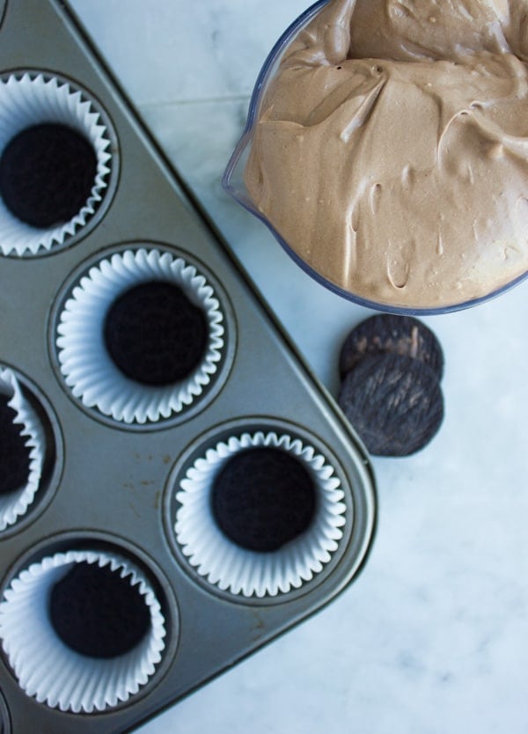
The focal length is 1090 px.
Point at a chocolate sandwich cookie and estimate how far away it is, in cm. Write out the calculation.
Location: (156, 333)
Endpoints: (121, 295), (191, 372)
Size in pixels = sqrt((191 - 121)^2 + (372 - 295)^2) = 104 px
True size: about 4.4 cm
Depth = focal length * true size / size in pixels = 1090 * 4.4 / 104 = 46.1 cm
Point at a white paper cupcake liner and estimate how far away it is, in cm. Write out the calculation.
Location: (93, 350)
Endpoints: (111, 415), (155, 250)
Size in pixels = sqrt((155 - 111)^2 + (415 - 250)^2) = 171 px
True size: about 6.9 cm
Depth = focal length * true size / size in pixels = 1090 * 6.9 / 171 = 44.0 cm
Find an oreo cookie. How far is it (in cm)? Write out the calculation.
Location: (263, 498)
Endpoints: (214, 516), (312, 480)
Size in pixels = sqrt((312 - 214)^2 + (516 - 480)^2) = 104 px
True size: about 4.5 cm
Depth = focal length * true size / size in pixels = 1090 * 4.5 / 104 = 47.2 cm
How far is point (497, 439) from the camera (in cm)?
48.8
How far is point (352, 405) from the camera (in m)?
0.468
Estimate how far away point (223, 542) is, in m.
0.457
